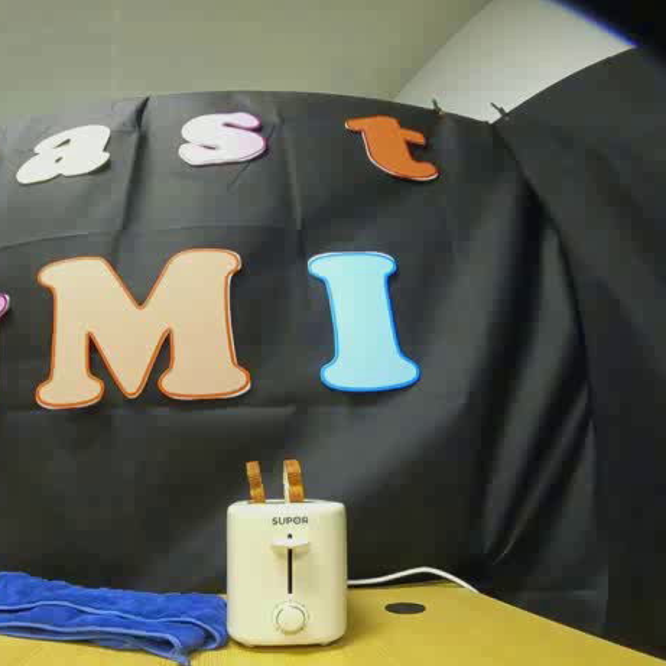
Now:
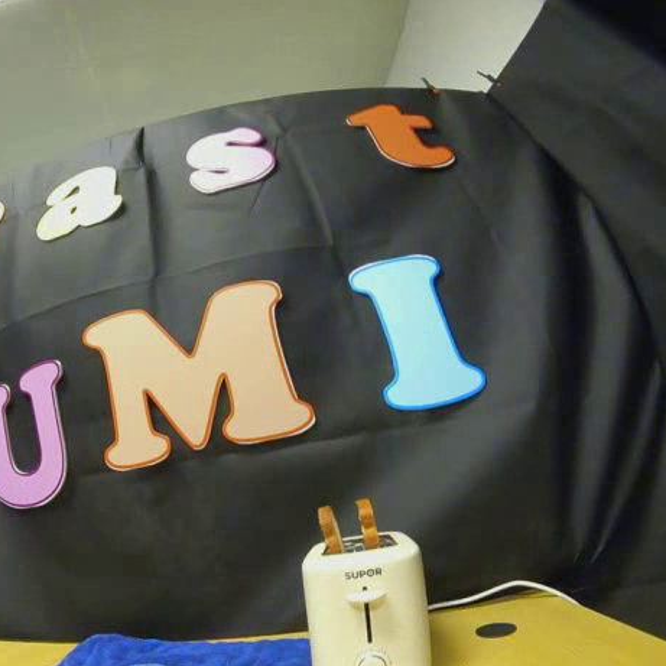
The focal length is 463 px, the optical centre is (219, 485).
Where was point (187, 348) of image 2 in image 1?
[138, 300]
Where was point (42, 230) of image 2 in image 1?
[22, 174]
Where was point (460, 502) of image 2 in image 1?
[378, 484]
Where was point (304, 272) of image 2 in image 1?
[267, 249]
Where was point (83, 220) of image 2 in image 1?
[65, 170]
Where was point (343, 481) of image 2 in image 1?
[267, 450]
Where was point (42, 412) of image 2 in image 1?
out of view
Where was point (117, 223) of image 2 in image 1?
[98, 177]
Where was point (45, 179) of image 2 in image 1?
[39, 129]
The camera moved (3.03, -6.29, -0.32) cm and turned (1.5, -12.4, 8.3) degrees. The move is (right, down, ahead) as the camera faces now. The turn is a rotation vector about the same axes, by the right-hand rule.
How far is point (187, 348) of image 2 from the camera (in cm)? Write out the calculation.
In image 1: (138, 300)
Lens distortion: too large to triangulate
Estimated depth ≈ 82.2 cm
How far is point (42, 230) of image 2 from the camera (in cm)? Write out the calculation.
In image 1: (22, 174)
Lens distortion: too large to triangulate
Estimated depth ≈ 99.9 cm
